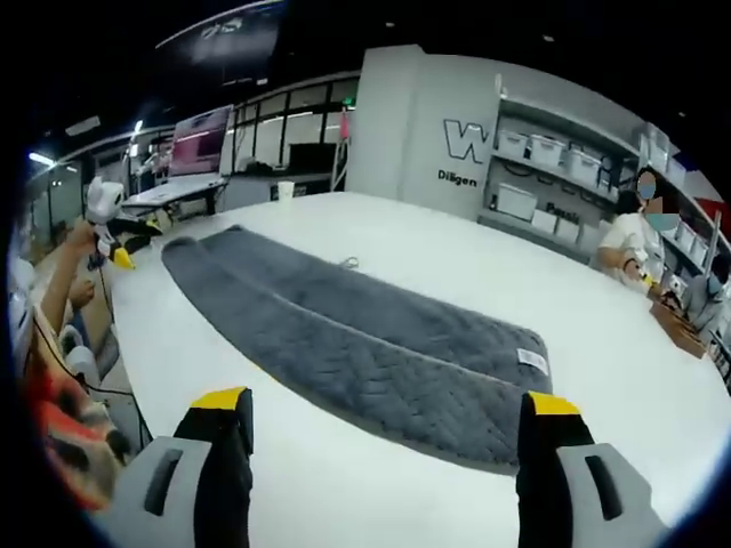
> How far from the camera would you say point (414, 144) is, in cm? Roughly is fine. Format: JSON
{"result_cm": 247}
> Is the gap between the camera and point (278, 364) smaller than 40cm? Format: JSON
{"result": true}
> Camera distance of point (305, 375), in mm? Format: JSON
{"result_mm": 213}
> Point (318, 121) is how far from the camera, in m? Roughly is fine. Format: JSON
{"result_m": 3.38}
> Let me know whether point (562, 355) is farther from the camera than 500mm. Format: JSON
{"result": false}
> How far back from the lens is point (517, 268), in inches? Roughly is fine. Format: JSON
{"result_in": 23}
